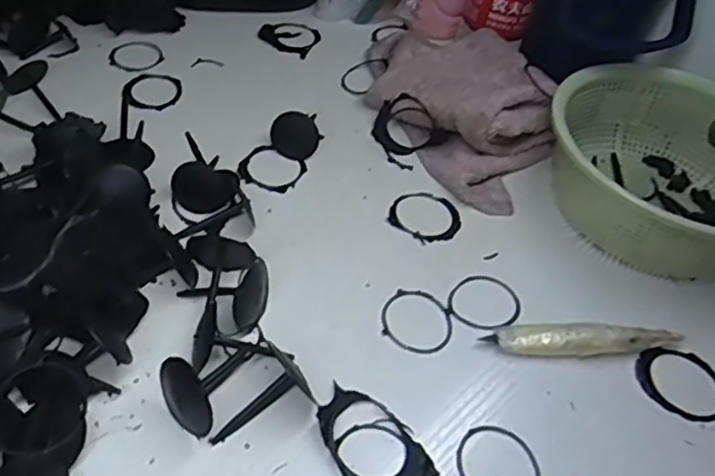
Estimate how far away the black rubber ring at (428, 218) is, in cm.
48.2
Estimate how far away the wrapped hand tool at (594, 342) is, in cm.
40.5
